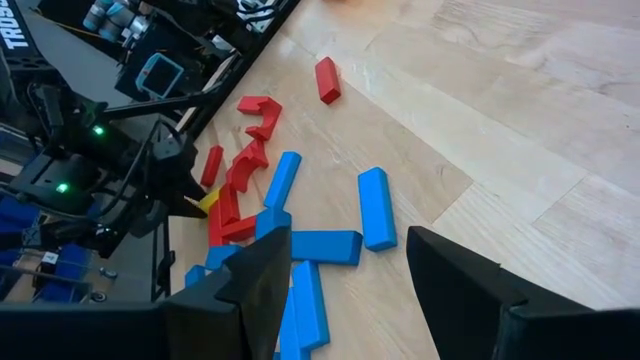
Left/right direction to push the blue block near column 376, row 210 to the long red block near column 238, row 230: left.
If the yellow block near column 210, row 199 were picked up and set down at the blue block near column 376, row 210, it would have traveled across the image to the right.
In distance from the camera, the blue block near column 376, row 210 compared with the yellow block near column 210, row 199 is closer.
